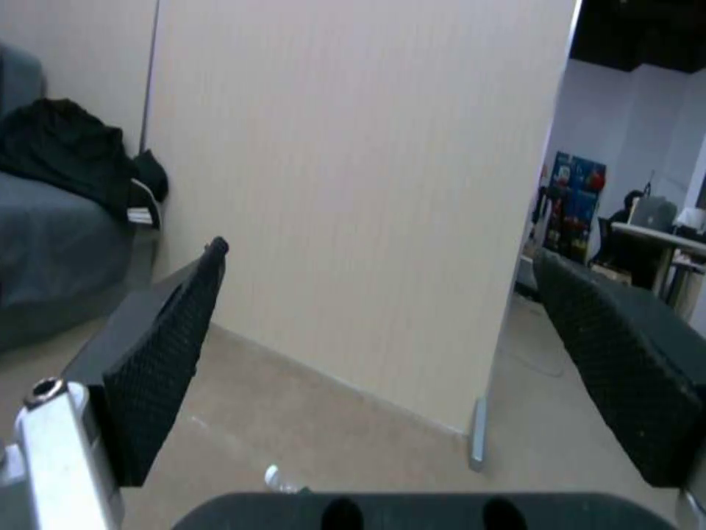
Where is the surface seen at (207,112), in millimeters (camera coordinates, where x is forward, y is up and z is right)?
(1222, 390, -501)

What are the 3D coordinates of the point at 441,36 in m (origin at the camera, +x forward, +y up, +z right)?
(1.051, 0.501, 0.252)

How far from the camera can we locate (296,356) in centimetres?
124.6

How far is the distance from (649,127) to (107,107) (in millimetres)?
7686

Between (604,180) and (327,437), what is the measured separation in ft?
22.584

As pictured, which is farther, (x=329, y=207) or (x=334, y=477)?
(x=329, y=207)

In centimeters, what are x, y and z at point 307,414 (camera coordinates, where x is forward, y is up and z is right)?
(101.6, -31.4, -13.4)

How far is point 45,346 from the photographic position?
0.942m

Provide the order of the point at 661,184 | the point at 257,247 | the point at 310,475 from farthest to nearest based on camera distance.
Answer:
the point at 661,184, the point at 257,247, the point at 310,475

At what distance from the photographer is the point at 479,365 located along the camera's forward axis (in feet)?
3.693

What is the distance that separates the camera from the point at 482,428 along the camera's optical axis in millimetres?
1072

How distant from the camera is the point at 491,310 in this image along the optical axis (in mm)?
1103

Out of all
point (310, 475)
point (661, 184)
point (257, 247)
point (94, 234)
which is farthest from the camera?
point (661, 184)

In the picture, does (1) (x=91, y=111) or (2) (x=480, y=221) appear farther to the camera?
(1) (x=91, y=111)

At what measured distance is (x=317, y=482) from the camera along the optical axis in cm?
81.1

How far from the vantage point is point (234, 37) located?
3.857ft

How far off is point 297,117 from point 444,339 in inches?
27.88

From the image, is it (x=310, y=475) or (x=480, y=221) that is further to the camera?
(x=480, y=221)

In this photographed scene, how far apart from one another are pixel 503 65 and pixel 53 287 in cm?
128.4

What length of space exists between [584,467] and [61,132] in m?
1.899

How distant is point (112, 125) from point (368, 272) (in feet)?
3.326

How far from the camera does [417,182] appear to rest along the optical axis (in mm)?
1110

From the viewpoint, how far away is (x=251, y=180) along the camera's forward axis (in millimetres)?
1216
